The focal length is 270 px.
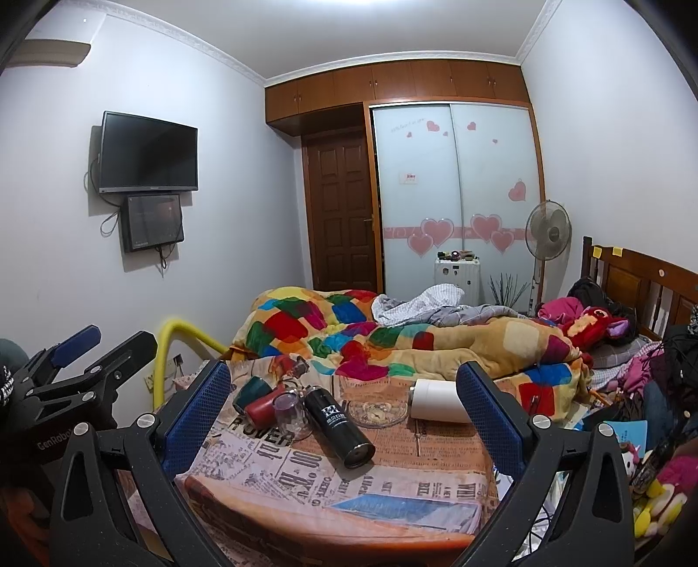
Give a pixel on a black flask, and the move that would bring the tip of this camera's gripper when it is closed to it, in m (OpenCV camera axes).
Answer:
(338, 425), offset (-0.004, 0.209, 0.310)

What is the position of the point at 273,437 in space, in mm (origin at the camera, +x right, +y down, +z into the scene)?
(-142, 315, 496)

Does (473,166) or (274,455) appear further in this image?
(473,166)

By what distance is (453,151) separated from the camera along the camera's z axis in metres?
1.951

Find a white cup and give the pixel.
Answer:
(439, 400)

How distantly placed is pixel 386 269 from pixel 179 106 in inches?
84.78

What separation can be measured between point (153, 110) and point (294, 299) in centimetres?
146.3

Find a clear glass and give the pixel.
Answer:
(290, 415)

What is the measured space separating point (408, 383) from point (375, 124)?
2.203 metres

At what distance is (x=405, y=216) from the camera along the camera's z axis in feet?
7.365

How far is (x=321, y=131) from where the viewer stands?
2731 millimetres

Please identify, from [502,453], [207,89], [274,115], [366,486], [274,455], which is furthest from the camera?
[274,115]

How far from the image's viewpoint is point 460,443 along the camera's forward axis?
415 mm

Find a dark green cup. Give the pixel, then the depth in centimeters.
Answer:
(247,393), 55.9 centimeters

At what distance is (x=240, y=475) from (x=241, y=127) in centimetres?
244.8

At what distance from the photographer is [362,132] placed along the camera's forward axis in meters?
2.659

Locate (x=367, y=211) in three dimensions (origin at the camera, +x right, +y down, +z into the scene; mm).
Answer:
(303, -853, 2893)

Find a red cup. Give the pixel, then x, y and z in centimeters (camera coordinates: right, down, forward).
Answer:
(262,410), at (-16.5, 25.8, 51.5)

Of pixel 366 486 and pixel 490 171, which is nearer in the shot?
pixel 366 486

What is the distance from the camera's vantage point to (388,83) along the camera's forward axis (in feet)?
6.164

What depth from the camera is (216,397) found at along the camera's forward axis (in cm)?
9.2

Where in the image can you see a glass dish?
(378, 412)

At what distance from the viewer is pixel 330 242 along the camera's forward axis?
3.135 m
